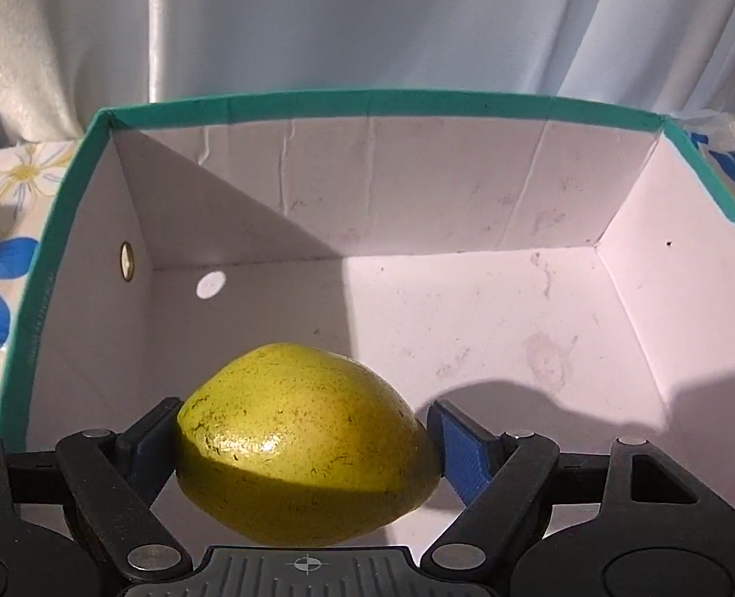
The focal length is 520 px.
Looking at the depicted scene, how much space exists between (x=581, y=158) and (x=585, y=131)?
0.02m

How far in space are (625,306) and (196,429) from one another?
26.8 cm

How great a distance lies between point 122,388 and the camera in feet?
0.68

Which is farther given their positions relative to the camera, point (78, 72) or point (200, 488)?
point (78, 72)

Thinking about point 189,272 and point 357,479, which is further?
point 189,272

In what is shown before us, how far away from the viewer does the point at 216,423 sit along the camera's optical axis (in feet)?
0.36

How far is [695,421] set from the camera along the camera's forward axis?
230mm

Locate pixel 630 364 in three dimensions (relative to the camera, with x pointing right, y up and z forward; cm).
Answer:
(15.2, -3.8, 26.9)

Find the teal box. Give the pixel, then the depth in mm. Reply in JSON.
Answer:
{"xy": [373, 102], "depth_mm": 209}

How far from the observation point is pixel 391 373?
0.25 metres

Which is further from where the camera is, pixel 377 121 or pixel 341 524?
pixel 377 121

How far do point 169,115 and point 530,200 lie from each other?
7.53 inches

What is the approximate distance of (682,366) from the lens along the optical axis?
0.797ft

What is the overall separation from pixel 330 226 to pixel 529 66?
0.25 m

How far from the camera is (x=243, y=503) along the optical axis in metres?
0.11

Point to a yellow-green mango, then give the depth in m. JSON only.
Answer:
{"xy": [304, 445], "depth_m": 0.106}

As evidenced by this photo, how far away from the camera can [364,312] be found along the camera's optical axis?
0.884 ft

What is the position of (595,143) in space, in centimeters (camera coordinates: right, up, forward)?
(12.2, 7.9, 24.5)

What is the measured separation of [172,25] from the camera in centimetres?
27.0
